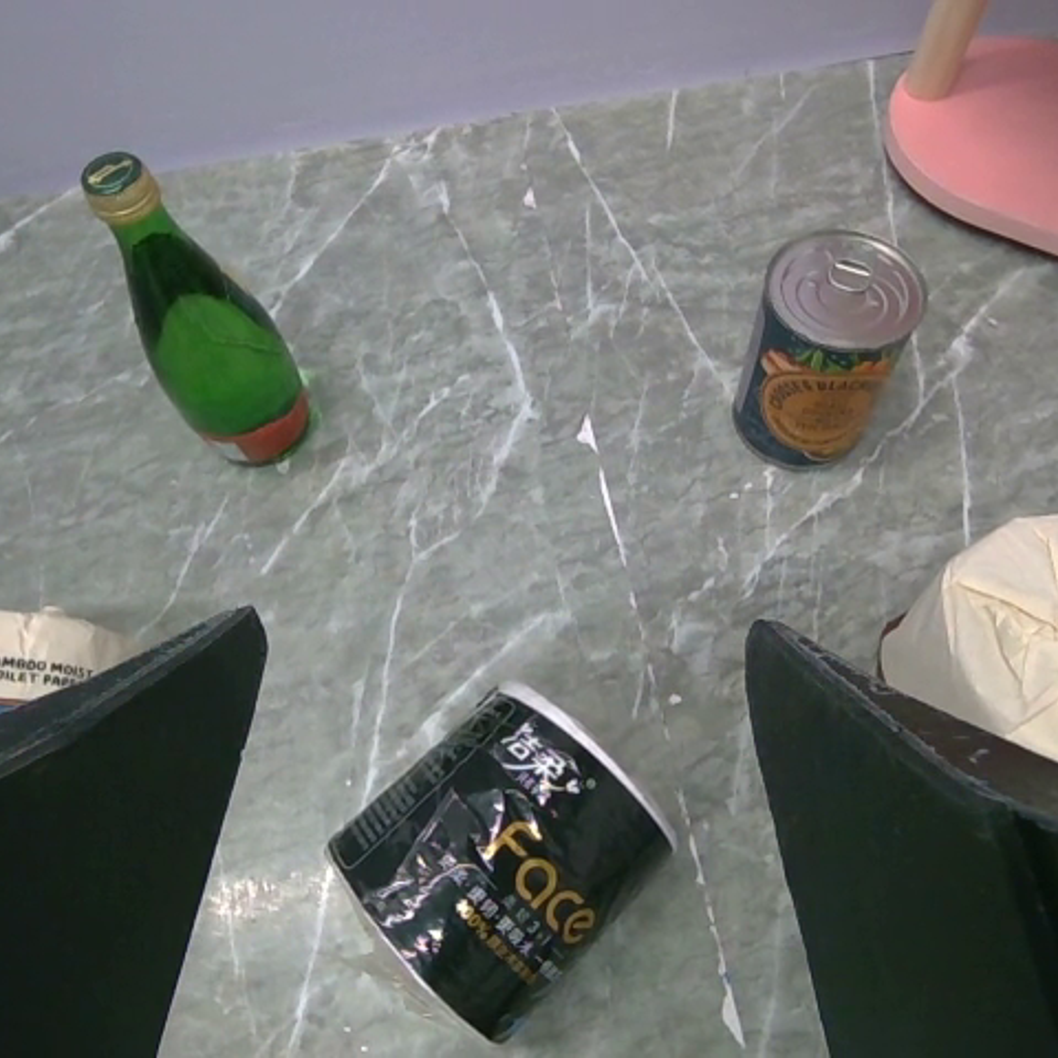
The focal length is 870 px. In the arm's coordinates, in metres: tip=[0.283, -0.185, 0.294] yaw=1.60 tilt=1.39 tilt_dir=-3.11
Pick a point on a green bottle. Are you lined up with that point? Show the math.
Green bottle: at (217, 353)
Spot straight below the gripper: (525, 830)
Offset right in the picture ≈ -0.156 m
Offset up in the picture ≈ 0.224 m
Picture right, in the arm's axes = (cos(yaw), sin(yaw)) = (cos(1.60), sin(1.60)) = (-0.029, 1.000)
Picture up, in the arm's axes = (-sin(yaw), cos(yaw)) = (-1.000, -0.029)
Move = offset right × picture right + offset up × picture up = -0.156 × (-0.029, 1.000) + 0.224 × (-1.000, -0.029) = (-0.219, -0.162) m
Target = tip + move = (0.283, -0.185) + (-0.219, -0.162) = (0.064, -0.347) m
Distance to move = √((-0.219)² + (-0.162)²) = 0.272 m
Lined up (within 0.02 m)? 0.272 ≥ 0.02, so no
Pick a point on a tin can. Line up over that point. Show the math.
Tin can: at (843, 296)
Spot straight below the gripper: (525, 830)
Offset right in the picture ≈ 0.146 m
Offset up in the picture ≈ 0.237 m
Picture right, in the arm's axes = (cos(yaw), sin(yaw)) = (cos(1.60), sin(1.60)) = (-0.029, 1.000)
Picture up, in the arm's axes = (-sin(yaw), cos(yaw)) = (-1.000, -0.029)
Move = offset right × picture right + offset up × picture up = 0.146 × (-0.029, 1.000) + 0.237 × (-1.000, -0.029) = (-0.241, 0.139) m
Target = tip + move = (0.283, -0.185) + (-0.241, 0.139) = (0.042, -0.046) m
Distance to move = √((-0.241)² + 0.139²) = 0.278 m
Lined up before the move (within 0.02 m)? 0.278 ≥ 0.02, so no
